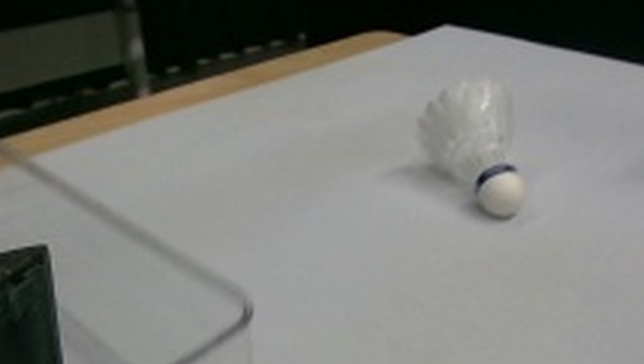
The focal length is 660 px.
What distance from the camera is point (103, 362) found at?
26.2cm

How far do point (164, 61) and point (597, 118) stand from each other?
2.47 m

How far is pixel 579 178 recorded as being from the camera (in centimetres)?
41.7

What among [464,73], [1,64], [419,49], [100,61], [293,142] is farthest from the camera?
[100,61]

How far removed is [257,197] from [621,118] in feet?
0.96

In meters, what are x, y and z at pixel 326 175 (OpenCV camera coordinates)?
(0.003, -0.003, 0.422)

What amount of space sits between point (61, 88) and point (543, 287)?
2.40m

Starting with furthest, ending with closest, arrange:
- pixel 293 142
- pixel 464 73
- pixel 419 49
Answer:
pixel 419 49 → pixel 464 73 → pixel 293 142

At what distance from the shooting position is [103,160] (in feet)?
1.46

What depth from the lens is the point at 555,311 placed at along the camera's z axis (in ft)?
0.97

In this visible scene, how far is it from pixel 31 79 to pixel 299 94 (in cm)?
154.7

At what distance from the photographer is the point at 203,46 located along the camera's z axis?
113.53 inches

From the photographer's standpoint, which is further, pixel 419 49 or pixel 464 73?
pixel 419 49

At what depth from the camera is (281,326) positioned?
0.29 meters

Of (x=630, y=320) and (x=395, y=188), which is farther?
(x=395, y=188)

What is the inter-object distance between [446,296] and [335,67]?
356 millimetres

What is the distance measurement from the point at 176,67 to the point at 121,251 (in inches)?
105.74

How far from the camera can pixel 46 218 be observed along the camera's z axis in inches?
10.24

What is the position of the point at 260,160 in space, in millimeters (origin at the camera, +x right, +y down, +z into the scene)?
(-41, -13, 443)

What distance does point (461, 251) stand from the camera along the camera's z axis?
0.34 m

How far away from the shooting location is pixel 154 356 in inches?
9.44

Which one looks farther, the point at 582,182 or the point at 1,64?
the point at 1,64

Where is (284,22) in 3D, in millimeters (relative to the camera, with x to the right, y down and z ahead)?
(-176, -737, 3138)
